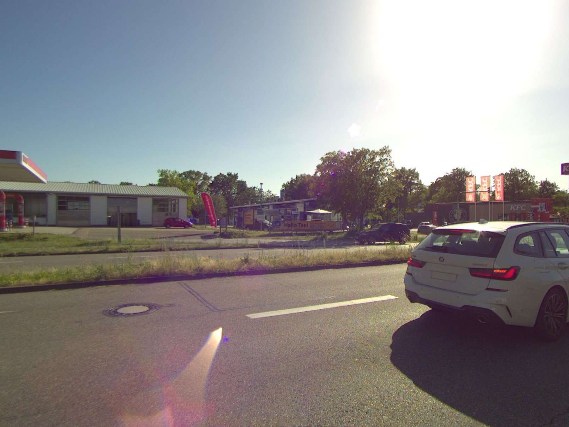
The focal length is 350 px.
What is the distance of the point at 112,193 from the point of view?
51.8 metres

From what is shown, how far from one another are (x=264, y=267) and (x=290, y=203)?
40.4 meters

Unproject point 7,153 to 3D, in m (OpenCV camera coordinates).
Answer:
(-20.90, -4.38, 27.57)

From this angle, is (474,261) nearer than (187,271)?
Yes

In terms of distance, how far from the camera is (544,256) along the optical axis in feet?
14.4

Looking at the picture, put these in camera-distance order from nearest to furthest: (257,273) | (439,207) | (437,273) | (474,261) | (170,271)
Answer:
(474,261), (437,273), (170,271), (257,273), (439,207)

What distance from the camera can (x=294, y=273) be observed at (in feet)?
29.5

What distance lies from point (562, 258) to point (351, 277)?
4523mm

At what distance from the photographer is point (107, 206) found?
170ft

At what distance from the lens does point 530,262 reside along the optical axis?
13.7 ft

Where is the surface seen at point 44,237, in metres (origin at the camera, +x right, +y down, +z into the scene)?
(-16.65, 1.58, 25.13)

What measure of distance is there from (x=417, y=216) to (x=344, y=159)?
162 ft

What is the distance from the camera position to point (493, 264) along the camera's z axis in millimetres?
4044

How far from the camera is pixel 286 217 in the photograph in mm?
41924

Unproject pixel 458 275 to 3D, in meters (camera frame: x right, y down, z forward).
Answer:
(2.20, 0.75, 4.33)

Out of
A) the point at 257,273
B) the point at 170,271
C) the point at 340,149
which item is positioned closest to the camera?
the point at 170,271

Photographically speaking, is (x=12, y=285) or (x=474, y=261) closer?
(x=474, y=261)

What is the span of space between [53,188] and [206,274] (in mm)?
49388

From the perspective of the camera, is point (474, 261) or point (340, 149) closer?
point (474, 261)

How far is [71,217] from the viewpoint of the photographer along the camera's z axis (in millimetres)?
49817

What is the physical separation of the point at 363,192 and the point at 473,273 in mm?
29552

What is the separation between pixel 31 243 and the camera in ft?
68.2

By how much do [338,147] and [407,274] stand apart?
30.4 meters
